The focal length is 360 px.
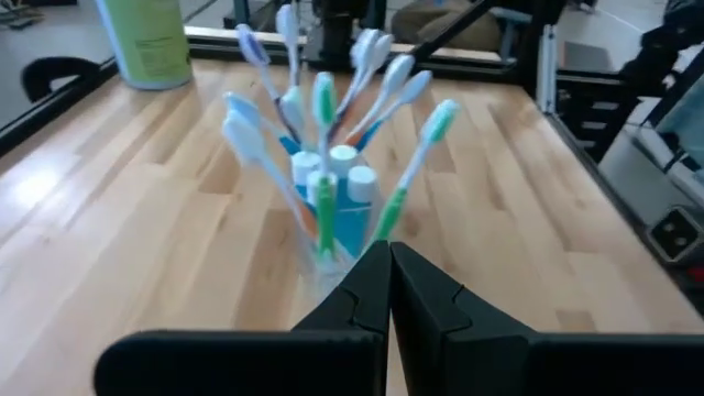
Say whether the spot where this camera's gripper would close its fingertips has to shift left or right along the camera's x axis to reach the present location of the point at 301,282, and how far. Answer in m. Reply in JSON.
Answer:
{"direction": "left", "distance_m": 0.057}

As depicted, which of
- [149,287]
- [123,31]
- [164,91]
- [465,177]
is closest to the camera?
[149,287]

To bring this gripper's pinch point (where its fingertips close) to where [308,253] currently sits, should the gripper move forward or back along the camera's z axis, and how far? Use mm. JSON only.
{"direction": "forward", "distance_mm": 232}

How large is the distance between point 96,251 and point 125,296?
0.068 metres

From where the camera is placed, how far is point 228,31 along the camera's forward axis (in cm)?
76.9

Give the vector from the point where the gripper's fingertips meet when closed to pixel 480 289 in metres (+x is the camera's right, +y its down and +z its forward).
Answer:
(0.104, 0.062, 0.213)

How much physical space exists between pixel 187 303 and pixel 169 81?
0.419m

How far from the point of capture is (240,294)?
0.303 metres

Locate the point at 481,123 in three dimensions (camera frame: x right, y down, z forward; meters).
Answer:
(0.200, -0.121, 0.560)

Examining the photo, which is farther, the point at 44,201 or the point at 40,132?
the point at 40,132

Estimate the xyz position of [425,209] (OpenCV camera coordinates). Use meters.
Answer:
(0.080, 0.010, 0.400)

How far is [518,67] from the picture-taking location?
664 mm

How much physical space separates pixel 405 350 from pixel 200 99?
57.4cm

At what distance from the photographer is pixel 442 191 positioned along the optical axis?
425mm

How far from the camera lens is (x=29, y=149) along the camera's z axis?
435 millimetres

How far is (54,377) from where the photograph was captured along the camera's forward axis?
0.243 meters

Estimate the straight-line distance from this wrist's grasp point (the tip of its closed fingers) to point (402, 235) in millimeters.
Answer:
261

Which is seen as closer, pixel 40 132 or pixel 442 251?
pixel 442 251

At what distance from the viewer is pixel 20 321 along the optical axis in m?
0.272

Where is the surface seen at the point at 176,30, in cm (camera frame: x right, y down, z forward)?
(-27.4, -26.3, 54.4)

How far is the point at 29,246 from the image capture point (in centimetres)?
32.5

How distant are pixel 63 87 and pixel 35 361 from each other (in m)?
0.445

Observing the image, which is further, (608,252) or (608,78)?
(608,78)

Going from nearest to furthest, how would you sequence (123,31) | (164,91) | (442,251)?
(442,251) → (123,31) → (164,91)

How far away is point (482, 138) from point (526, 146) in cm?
6.3

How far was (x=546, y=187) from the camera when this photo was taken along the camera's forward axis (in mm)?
445

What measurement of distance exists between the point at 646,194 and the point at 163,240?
90.31 inches
